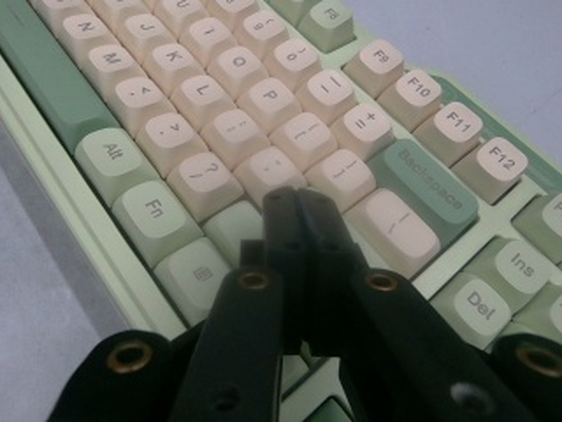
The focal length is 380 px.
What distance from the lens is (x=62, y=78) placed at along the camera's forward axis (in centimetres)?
12.2

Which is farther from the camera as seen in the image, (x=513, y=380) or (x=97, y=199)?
(x=97, y=199)

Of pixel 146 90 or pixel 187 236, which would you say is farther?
pixel 146 90

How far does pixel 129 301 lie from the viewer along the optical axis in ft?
0.328

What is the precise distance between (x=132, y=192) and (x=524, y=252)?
0.116 metres

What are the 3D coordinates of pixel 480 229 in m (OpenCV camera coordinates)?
(0.065, 0.006, 0.128)

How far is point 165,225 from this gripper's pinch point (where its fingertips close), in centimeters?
3.6

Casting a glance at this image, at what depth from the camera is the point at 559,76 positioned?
0.241 m

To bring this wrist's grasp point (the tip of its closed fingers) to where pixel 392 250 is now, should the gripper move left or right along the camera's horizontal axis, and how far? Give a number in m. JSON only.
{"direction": "right", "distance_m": 0.029}

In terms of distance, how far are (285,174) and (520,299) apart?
77 millimetres

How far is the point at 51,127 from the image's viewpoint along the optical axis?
0.398 feet

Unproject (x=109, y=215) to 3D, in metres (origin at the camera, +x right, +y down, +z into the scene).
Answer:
(-0.051, 0.001, 0.112)

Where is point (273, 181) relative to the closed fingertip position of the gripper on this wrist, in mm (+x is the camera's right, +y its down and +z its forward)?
(-6, -15, 4)

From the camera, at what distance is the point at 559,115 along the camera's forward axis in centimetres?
22.1

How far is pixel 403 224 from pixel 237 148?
5.6 centimetres

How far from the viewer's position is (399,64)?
14.5cm

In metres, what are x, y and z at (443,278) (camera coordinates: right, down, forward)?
(0.049, 0.020, 0.118)

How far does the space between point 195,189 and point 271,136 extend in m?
0.035

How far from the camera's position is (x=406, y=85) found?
142mm

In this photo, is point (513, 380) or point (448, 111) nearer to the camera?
point (513, 380)

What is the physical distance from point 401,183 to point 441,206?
14mm

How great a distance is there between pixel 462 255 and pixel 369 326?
0.237 feet

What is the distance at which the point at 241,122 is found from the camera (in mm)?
126

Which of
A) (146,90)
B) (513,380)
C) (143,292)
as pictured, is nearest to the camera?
(513,380)

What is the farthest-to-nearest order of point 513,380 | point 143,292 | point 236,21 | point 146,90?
point 236,21
point 146,90
point 143,292
point 513,380

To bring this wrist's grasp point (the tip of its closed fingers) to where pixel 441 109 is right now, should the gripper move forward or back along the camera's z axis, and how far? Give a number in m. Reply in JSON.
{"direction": "forward", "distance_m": 0.025}

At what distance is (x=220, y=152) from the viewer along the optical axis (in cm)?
12.2
